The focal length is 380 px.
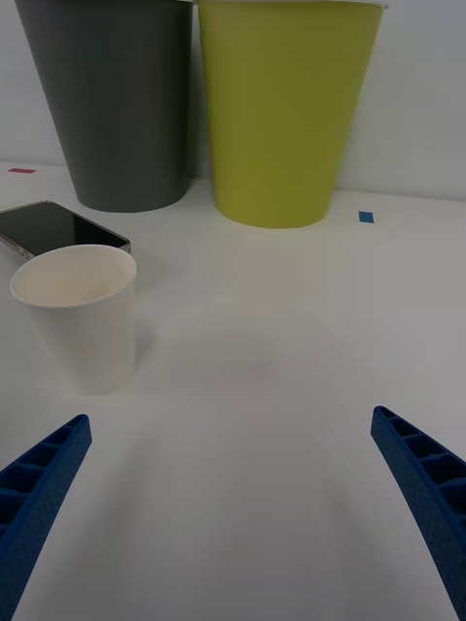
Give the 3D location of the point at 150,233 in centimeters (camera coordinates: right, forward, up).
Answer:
(-9.8, 46.2, 9.5)

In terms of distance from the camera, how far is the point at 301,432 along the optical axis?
24.1 centimetres

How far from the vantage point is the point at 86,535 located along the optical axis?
18.9 cm

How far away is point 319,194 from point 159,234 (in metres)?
0.20

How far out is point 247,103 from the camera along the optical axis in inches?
15.57

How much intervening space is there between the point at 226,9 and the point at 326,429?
1.241ft

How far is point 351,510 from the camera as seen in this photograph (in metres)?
0.20

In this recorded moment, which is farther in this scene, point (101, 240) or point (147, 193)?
point (147, 193)

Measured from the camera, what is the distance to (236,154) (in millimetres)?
438

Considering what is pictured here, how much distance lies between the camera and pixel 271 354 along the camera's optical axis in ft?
0.98

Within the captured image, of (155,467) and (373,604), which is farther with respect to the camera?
(155,467)

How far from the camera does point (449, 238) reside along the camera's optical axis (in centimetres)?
47.4

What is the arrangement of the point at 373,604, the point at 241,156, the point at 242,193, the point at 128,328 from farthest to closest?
the point at 242,193 > the point at 241,156 > the point at 128,328 > the point at 373,604

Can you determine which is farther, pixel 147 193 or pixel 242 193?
pixel 147 193

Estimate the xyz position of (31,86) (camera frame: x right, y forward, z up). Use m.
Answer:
(-0.312, 0.588, 0.351)

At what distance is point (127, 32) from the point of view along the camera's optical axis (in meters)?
0.38

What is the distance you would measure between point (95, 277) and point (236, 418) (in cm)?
13.8

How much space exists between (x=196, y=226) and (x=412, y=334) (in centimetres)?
28.3

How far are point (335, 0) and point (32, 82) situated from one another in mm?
481

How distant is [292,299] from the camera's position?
1.175 feet

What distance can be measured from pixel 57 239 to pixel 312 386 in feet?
0.89

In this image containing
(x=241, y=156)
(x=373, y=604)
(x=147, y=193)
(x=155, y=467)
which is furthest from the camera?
(x=147, y=193)

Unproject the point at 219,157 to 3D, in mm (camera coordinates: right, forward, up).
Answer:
(-14, 462, 187)
